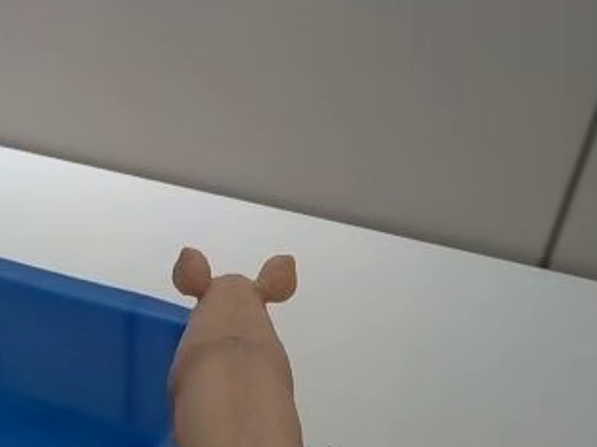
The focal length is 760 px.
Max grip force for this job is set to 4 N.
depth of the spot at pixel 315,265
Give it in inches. The z-distance from the camera to the spot at pixel 315,265 is 20.3 in.
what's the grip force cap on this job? The grip force is capped at 4 N.
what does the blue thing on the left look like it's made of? Smooth plastic, by the look
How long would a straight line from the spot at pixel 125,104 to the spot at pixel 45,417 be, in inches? The spot at pixel 45,417 lies at a distance from the spot at pixel 125,104 of about 11.9 in.
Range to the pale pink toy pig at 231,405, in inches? The camera sees the pale pink toy pig at 231,405 at a depth of 6.0 in.
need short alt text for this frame Toy pig seen from behind by a blue object
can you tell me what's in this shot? A pinkish-tan toy pig seen from behind, with a blue object to its left, a white surface around it and a grey area across the top.
